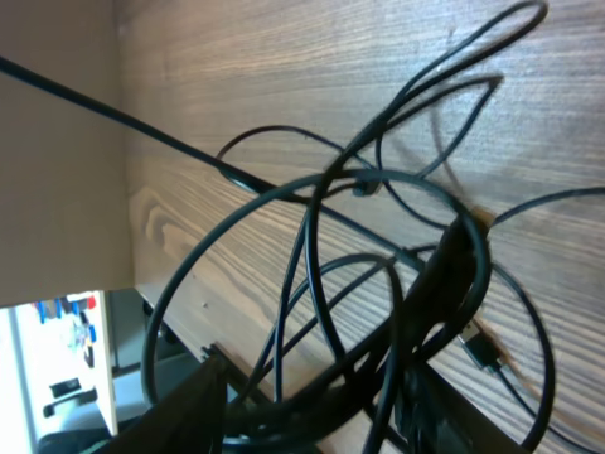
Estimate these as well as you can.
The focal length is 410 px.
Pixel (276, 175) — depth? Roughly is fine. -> Around 15 inches.
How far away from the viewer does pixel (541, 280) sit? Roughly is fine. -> Around 8 inches.
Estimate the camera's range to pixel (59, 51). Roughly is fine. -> Around 29 inches.
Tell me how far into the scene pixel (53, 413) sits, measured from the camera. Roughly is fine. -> Around 85 inches.
